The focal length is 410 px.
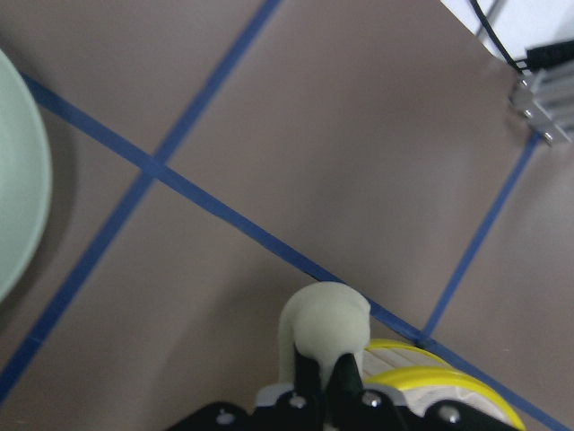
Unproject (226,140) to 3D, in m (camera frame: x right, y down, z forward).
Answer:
(-0.042, -0.048, 0.269)

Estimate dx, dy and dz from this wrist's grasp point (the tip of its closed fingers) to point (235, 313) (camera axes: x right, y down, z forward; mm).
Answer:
(-48, 7, 112)

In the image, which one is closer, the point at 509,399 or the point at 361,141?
the point at 361,141

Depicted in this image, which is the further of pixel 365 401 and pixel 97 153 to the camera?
pixel 97 153

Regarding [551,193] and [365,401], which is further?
[551,193]

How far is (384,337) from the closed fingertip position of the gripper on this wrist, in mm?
169

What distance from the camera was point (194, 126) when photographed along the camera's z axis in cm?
26.2

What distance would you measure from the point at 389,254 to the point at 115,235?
19.3 cm

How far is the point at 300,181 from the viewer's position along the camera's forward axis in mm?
289

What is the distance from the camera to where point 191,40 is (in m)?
0.261

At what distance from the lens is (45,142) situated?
208 mm

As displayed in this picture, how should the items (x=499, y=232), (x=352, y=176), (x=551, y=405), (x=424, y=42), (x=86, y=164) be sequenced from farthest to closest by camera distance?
(x=551, y=405) → (x=499, y=232) → (x=424, y=42) → (x=352, y=176) → (x=86, y=164)

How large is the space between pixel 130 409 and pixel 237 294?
0.305 feet

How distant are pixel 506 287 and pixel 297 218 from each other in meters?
0.205

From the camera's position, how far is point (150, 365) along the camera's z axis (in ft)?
0.832

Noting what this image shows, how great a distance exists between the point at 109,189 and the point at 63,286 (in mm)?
61

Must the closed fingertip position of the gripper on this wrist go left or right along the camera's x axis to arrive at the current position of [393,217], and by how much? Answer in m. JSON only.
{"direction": "right", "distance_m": 0.066}

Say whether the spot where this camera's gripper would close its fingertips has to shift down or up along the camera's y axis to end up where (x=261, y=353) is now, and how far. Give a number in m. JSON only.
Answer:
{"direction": "down", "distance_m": 0.035}

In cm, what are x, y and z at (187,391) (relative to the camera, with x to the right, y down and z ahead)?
(-6.5, 11.1, 26.2)

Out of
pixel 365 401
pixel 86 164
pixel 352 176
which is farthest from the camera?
pixel 352 176

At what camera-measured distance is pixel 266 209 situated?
0.917 ft

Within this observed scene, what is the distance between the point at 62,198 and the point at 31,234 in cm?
3.0

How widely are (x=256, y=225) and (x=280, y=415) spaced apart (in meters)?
0.177

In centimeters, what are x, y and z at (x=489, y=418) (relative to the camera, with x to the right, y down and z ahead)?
(5.0, 5.1, 10.3)

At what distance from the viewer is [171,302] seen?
258 mm

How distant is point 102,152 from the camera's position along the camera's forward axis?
0.795 ft

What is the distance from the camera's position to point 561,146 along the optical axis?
38.0cm
